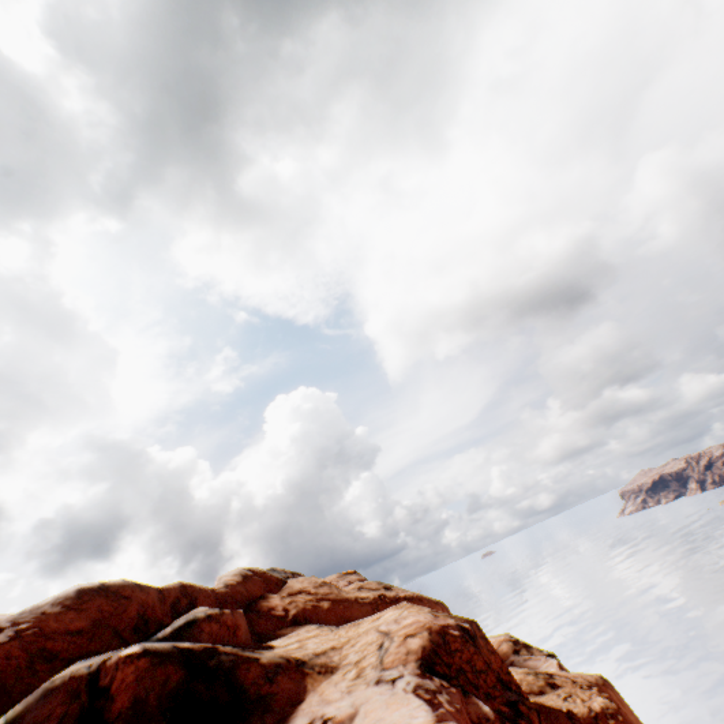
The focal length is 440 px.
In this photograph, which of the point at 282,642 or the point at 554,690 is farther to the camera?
the point at 554,690

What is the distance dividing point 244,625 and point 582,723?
18.9m

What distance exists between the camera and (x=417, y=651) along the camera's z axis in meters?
18.6

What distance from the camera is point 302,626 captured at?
27.7 metres

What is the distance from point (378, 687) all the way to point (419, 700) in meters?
2.36

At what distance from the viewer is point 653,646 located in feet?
213

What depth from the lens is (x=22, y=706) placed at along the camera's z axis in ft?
48.6

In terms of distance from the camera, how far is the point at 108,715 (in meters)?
15.0

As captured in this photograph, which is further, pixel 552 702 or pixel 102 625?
pixel 552 702

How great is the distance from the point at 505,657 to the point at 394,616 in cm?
2668

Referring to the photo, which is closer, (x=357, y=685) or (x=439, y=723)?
(x=439, y=723)

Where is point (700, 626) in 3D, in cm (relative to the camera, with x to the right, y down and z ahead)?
(5217, 4197, 6489)

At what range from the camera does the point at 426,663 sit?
18046mm

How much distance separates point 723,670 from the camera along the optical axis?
51048mm

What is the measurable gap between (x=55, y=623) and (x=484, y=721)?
19737mm

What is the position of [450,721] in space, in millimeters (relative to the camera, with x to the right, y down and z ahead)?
(2924, 12169, 13574)

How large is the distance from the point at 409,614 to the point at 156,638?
12626mm

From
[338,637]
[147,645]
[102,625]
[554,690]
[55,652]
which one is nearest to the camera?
[147,645]

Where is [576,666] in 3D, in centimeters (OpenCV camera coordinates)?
(3630, 5286, 7057)

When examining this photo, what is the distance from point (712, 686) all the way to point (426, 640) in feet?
179

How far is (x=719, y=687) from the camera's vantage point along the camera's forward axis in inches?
1888

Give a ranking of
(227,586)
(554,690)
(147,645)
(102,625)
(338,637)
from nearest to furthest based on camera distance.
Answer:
(147,645) < (102,625) < (338,637) < (554,690) < (227,586)

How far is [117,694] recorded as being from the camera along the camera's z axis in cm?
1524
